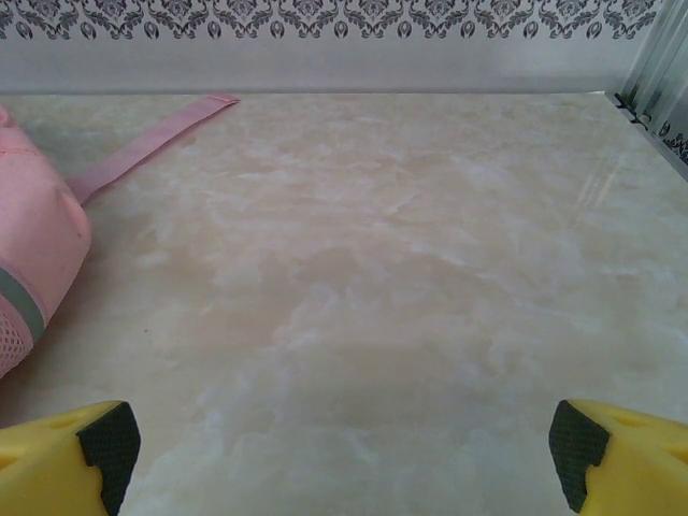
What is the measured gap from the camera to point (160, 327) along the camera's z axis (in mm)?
213

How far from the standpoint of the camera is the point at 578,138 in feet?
1.116

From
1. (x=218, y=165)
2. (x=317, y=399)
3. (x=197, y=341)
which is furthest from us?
(x=218, y=165)

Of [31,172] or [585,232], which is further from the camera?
[585,232]

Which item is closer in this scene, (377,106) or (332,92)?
(377,106)

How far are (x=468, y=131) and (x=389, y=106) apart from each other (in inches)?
2.95

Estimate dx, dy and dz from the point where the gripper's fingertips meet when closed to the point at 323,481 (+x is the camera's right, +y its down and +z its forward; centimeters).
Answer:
(-0.9, 5.0, 7.0)

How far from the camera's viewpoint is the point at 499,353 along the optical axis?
203 mm

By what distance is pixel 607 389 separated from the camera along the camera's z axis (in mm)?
189

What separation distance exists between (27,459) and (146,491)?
112 mm

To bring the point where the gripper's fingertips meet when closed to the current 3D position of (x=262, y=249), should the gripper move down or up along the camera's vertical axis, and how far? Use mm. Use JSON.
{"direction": "up", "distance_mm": 43}

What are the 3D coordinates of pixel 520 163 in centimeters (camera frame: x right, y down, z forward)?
(13.2, -7.4, 31.4)

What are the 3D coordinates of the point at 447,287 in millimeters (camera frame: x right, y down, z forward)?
(56, 14, 231)

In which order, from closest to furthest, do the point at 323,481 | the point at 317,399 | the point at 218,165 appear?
the point at 323,481, the point at 317,399, the point at 218,165

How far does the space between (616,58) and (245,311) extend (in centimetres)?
43.4

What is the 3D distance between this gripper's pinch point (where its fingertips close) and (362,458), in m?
0.088

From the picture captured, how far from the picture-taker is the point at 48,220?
0.199 metres

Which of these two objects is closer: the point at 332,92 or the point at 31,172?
the point at 31,172

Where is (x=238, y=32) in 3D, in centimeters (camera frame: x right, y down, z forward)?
(-10.0, -21.6, 39.4)

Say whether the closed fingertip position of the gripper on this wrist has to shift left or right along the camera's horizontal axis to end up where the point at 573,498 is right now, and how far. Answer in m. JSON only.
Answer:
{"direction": "right", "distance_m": 0.047}

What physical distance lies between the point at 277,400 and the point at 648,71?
462 mm

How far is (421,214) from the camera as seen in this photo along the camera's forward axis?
27.3cm

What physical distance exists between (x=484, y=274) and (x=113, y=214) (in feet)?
0.772

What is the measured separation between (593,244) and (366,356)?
0.160 metres

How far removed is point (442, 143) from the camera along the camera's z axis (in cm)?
33.4

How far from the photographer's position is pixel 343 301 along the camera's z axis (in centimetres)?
22.4

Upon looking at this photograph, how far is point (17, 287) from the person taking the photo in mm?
175
